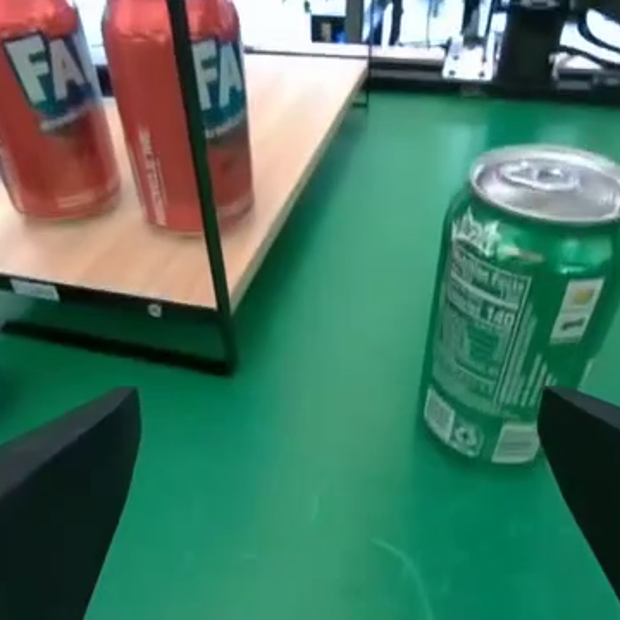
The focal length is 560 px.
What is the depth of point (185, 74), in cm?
19.4
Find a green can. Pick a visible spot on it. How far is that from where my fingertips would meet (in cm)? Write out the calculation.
Where the fingertips would meet: pixel (340, 415), depth ≈ 11.0 cm
Green can: pixel (529, 310), depth ≈ 18.3 cm
Forward = object depth - fingertip depth = 18.3 - 11.0 = 7.3 cm
Right of the fingertips ≈ 6.9 cm
Down from the fingertips ≈ -2.1 cm
Total distance = sqrt(forward^2 + right^2 + down^2) = sqrt(7.3^2 + 6.9^2 + (-2.1)^2) = 10.3 cm
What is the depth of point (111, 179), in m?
0.34
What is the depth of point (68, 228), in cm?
32.4
